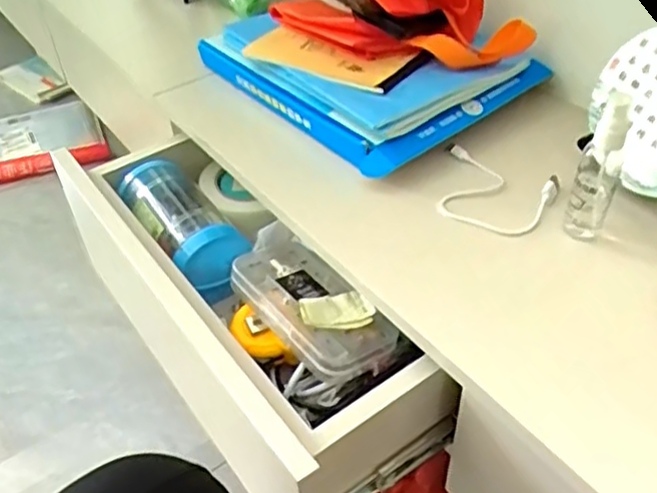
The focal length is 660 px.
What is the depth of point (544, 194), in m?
0.602
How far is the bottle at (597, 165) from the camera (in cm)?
53.2
